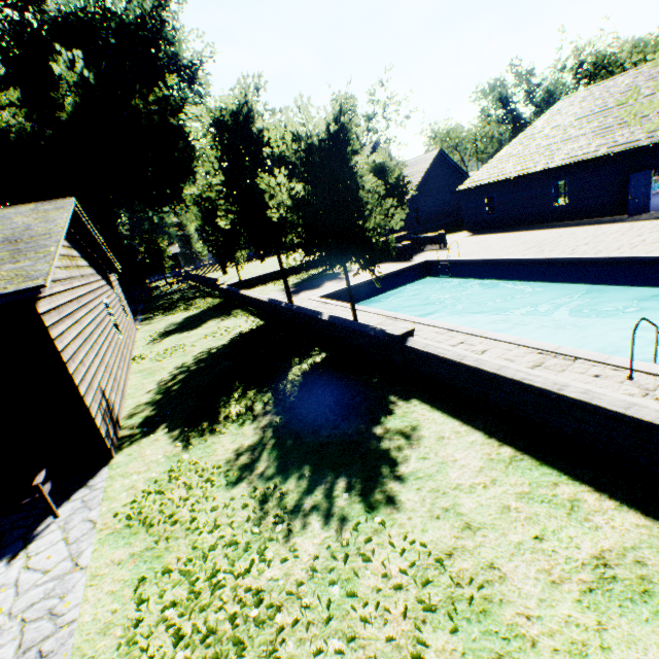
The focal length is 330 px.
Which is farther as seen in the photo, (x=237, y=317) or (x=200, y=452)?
(x=237, y=317)

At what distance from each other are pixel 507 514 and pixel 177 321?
743 inches

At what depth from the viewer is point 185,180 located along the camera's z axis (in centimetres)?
4216

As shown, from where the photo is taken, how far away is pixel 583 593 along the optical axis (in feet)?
9.21

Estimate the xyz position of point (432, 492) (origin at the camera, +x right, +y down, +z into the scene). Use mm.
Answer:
(1289, 2033, 4105)

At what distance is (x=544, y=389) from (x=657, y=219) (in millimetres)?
18244

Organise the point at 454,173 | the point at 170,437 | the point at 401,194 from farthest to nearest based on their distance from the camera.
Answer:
1. the point at 454,173
2. the point at 401,194
3. the point at 170,437

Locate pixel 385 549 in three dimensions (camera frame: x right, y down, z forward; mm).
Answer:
(606, 2376, 3561)

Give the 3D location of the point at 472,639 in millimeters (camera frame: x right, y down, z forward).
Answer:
(1162, 2530, 2686)

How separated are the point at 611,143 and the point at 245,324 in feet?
73.2

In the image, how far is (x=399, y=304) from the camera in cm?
1917

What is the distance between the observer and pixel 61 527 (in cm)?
502

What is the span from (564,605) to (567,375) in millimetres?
4006

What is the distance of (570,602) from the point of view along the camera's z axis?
9.08 ft

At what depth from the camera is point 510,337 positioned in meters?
7.51

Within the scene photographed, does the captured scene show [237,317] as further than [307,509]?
Yes

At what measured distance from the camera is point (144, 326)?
65.0 feet

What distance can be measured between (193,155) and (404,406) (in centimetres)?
4037

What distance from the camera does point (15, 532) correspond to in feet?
16.9

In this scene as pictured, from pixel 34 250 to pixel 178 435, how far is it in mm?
4189

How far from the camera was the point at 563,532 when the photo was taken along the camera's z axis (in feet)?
10.8

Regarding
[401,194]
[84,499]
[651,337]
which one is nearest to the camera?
[84,499]

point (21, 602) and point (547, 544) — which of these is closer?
point (547, 544)
